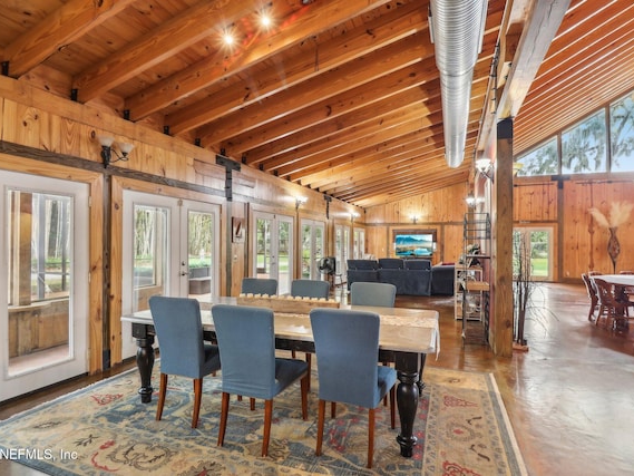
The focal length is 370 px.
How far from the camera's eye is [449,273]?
27.5 feet

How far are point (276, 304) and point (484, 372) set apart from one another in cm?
223

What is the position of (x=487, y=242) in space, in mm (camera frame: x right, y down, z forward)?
(2686, 69, 5825)

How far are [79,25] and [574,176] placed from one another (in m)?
12.6

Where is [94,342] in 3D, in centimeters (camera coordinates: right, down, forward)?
(-217, 102, 352)

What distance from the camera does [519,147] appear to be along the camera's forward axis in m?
10.4

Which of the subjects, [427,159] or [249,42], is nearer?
[249,42]

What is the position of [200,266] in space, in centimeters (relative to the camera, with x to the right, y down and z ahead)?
(-161, 40, 502)

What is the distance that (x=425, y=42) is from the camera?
3726mm

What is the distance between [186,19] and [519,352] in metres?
4.72

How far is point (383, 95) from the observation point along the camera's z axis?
4573 mm

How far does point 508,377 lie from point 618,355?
1671 millimetres

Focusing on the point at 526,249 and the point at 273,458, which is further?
the point at 526,249

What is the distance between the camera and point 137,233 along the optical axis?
160 inches

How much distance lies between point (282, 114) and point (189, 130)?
4.30 feet

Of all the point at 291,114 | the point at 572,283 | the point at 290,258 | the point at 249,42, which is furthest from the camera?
the point at 572,283

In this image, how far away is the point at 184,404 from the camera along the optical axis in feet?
9.44

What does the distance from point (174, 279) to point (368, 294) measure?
2492mm

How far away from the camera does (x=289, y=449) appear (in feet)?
7.37

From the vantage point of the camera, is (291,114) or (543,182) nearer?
(291,114)

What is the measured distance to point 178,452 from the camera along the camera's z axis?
7.25 ft

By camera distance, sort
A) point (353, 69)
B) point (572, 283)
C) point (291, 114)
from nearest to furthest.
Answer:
point (353, 69) → point (291, 114) → point (572, 283)

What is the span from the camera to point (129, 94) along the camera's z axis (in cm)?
390
